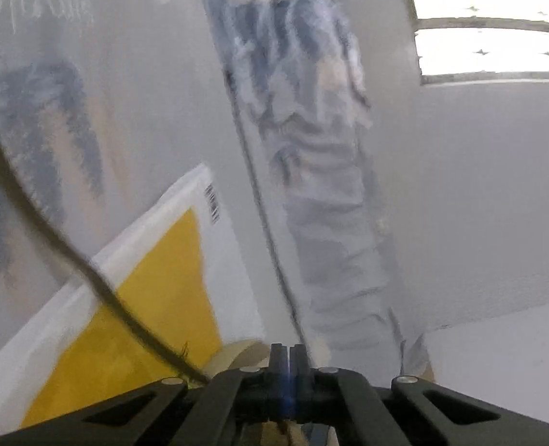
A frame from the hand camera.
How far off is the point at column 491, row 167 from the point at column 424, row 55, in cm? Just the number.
54.0

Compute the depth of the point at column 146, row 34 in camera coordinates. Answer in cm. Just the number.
26.2

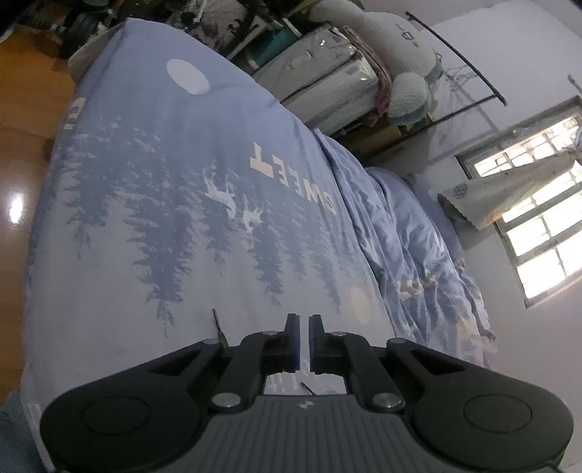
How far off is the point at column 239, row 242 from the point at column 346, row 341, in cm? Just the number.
22.8

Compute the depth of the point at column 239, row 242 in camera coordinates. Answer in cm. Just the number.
30.3

